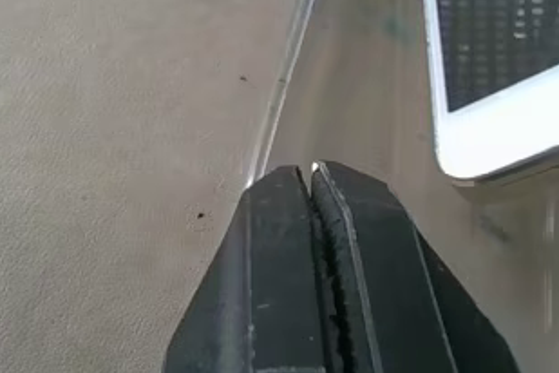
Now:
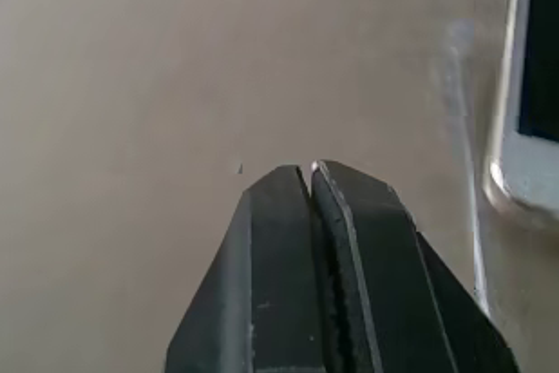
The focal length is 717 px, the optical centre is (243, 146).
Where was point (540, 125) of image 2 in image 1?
moved
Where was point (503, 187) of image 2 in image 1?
moved
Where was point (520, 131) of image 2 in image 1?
moved
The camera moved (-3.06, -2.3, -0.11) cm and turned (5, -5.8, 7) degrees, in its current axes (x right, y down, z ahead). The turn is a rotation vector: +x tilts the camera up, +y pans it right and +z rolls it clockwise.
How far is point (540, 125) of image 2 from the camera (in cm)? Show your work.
In image 1: it moved, so can't triangulate
Estimated depth ≈ 13.6 cm
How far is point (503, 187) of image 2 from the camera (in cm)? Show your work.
In image 1: it moved, so can't triangulate
Estimated depth ≈ 12.7 cm
